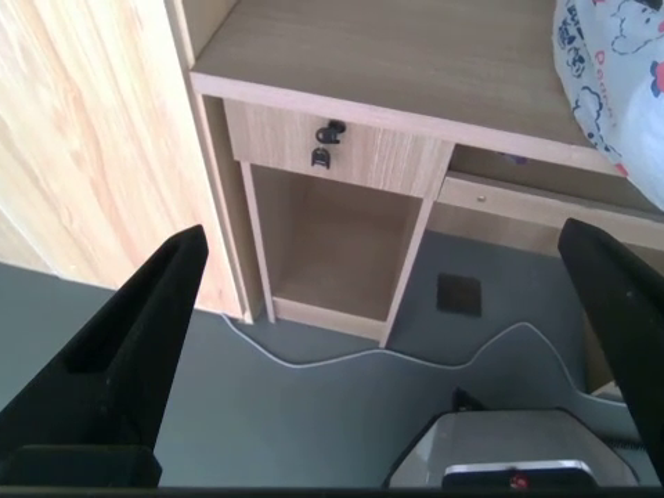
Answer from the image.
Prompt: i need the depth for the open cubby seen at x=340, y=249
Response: 1.038 m

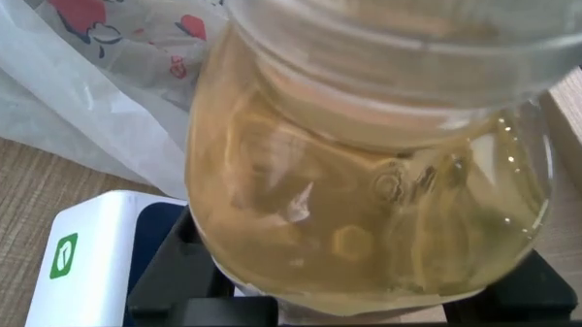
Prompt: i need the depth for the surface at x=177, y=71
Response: 0.260 m

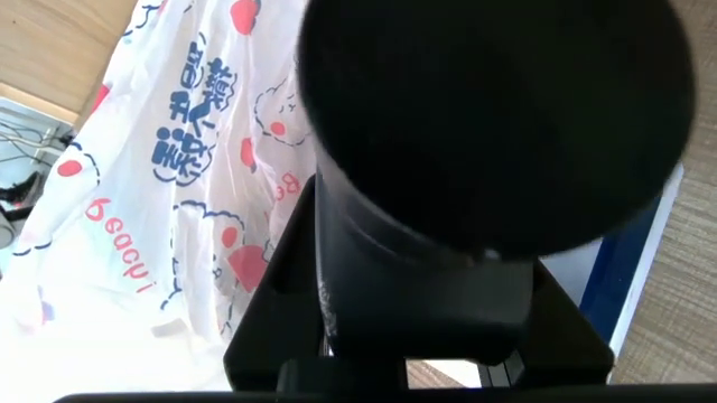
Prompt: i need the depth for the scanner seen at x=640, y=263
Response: 0.159 m

